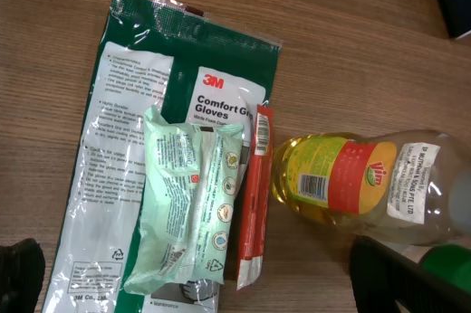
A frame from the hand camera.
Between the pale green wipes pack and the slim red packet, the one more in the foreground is the pale green wipes pack.
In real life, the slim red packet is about 14.2 centimeters long.
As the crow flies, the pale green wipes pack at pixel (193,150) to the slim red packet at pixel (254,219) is 8.1 centimeters.
